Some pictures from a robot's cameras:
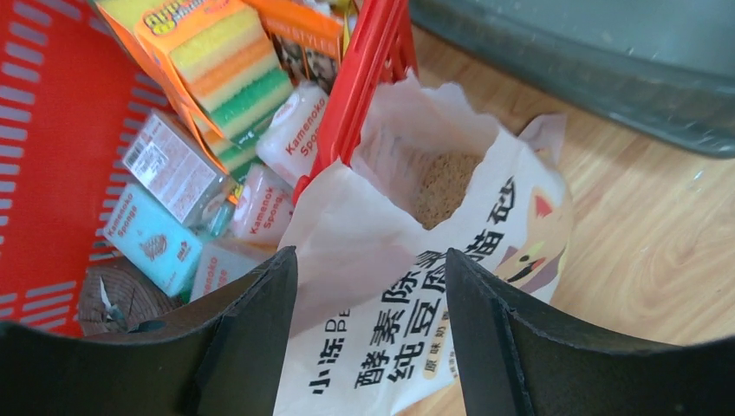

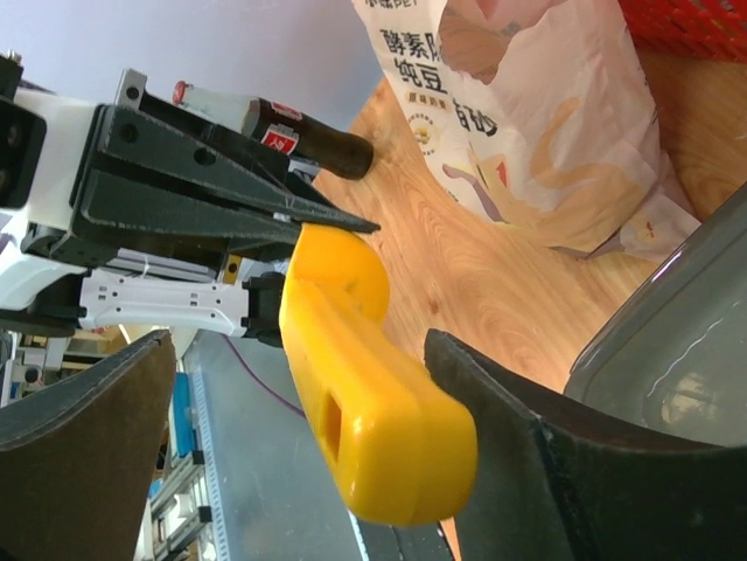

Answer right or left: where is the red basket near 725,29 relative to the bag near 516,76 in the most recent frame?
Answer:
right
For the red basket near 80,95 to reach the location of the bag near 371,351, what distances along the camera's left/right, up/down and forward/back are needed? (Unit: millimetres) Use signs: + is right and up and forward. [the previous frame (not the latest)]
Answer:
265, -186, -120
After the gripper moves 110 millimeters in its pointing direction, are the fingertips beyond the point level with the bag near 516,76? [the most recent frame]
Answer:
no
